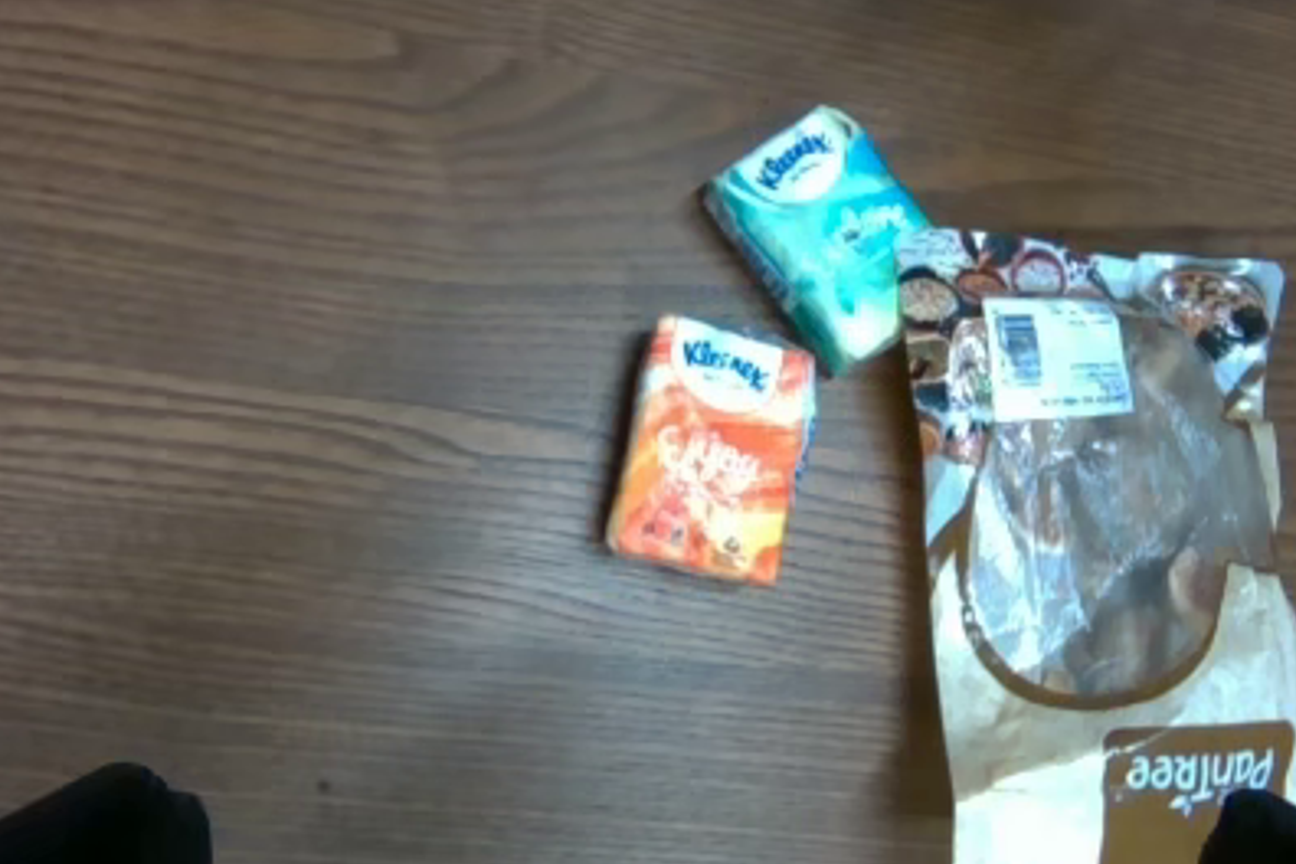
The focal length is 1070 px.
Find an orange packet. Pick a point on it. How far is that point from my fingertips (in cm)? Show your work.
Where the fingertips would meet: at (685, 835), depth ≈ 9.5 cm
Orange packet: at (724, 410), depth ≈ 32.0 cm
Ahead = object depth − fingertip depth = 32.0 − 9.5 = 22.5 cm
Right of the fingertips ≈ 1.0 cm
Down from the fingertips ≈ -4.8 cm
Straight-line distance = √(ahead² + right² + down²) = √(22.5² + 1.0² + (-4.8)²) = 23.0 cm
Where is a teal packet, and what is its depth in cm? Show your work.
Pixel: (810, 207)
Edges: (766, 144), (898, 323)
Span in the image = √((898 − 766)² + (323 − 144)²) = 222 px
Actual span ≈ 7.1 cm
Depth = focal length × actual span ÷ span in the image = 1070 × 7.1 ÷ 222 = 34.2 cm
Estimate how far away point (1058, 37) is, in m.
0.401
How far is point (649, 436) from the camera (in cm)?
31.6
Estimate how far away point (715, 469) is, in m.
0.317
